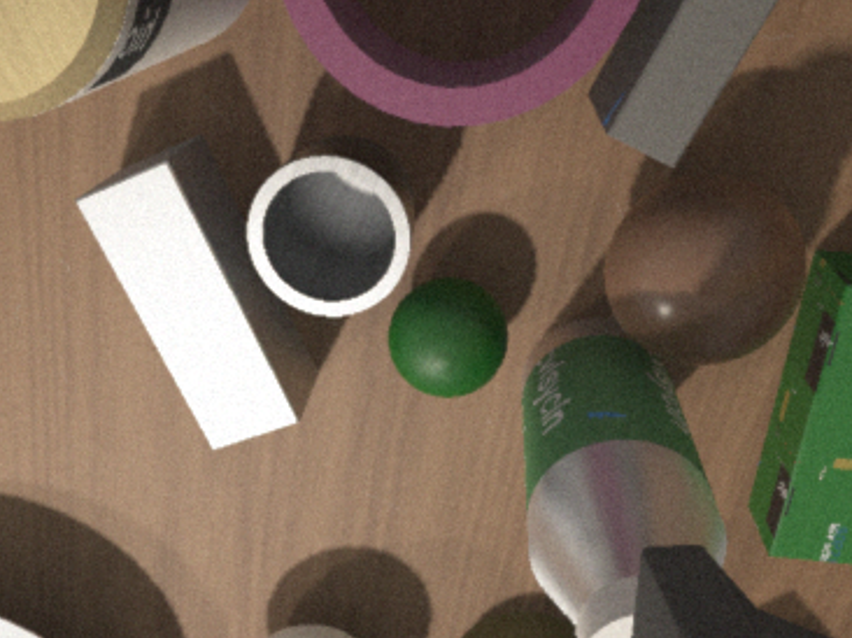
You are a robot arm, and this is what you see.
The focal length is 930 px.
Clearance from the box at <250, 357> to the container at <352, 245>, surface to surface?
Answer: 1.1 centimetres
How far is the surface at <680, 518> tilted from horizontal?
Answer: 66°
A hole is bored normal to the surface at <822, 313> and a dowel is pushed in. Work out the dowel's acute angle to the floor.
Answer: 0°
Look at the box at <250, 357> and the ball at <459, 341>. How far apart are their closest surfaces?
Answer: 3.4 centimetres
